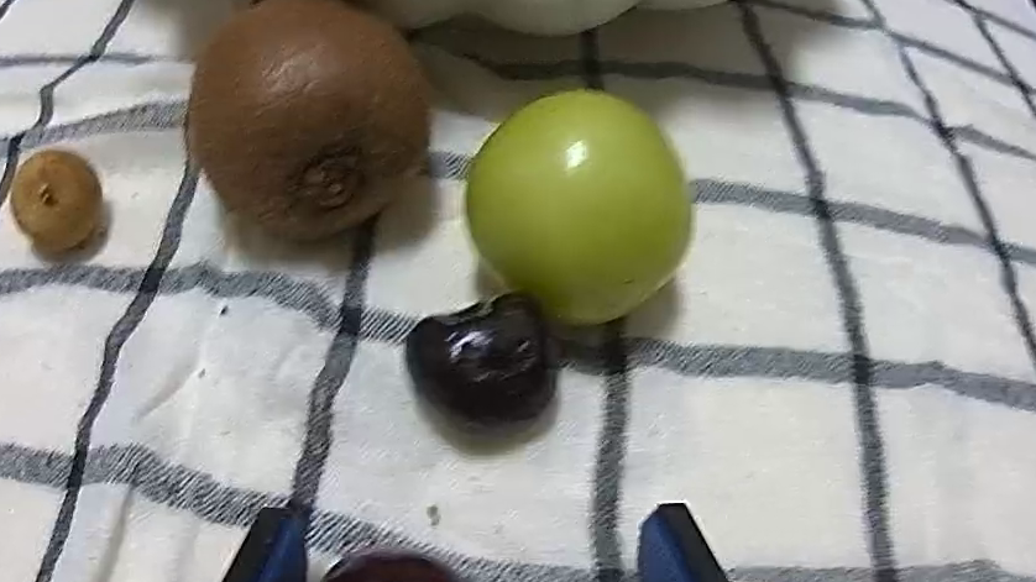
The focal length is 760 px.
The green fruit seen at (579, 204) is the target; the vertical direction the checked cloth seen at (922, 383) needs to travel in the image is up.
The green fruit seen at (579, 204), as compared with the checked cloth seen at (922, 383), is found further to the left in the image.
